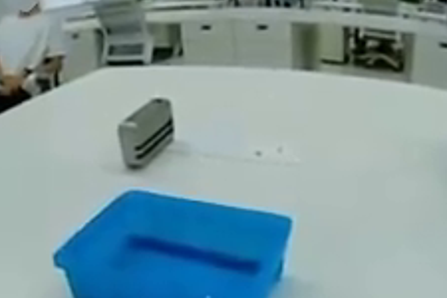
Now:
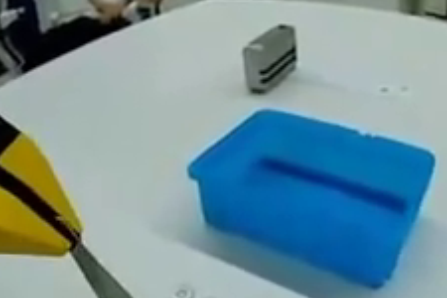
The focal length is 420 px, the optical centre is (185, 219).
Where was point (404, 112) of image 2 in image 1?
[277, 173]
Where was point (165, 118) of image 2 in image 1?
[46, 200]
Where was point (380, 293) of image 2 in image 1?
out of view
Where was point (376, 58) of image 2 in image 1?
[255, 120]
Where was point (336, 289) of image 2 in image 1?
out of view
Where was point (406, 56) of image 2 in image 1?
[285, 114]
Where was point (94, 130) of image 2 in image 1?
out of view
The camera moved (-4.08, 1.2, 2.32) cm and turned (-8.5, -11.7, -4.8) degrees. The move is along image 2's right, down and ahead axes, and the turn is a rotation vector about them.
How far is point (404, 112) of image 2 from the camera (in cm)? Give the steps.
Match in image 1: (277, 173)
Lens distortion: too large to triangulate
Estimated depth ~ 45.6 cm
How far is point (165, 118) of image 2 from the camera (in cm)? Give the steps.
Match in image 1: (46, 200)
Lens distortion: too large to triangulate
Estimated depth ~ 51.5 cm
